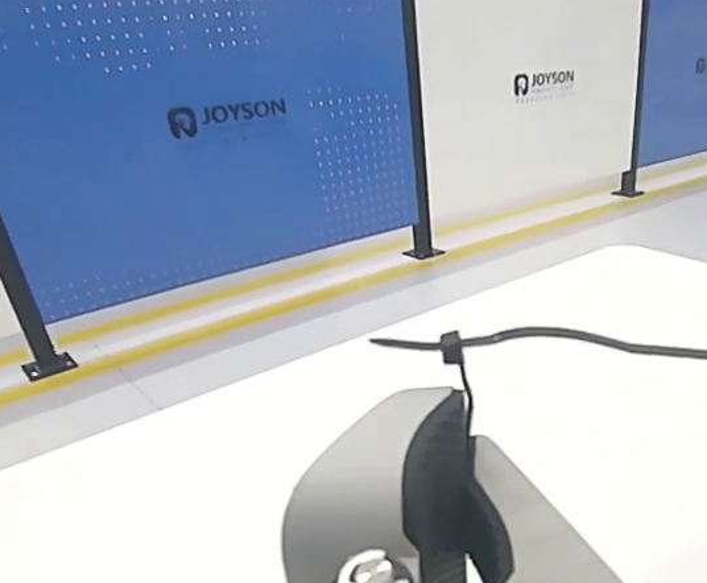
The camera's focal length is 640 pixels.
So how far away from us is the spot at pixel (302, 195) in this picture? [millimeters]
It's roughly 2268 mm from the lens.
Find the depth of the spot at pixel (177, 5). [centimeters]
Roughly 197.2 cm.
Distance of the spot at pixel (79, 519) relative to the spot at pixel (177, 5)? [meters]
I get 1.848 m.
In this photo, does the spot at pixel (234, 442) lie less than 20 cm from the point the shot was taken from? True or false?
False.
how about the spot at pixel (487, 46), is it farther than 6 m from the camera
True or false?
False.
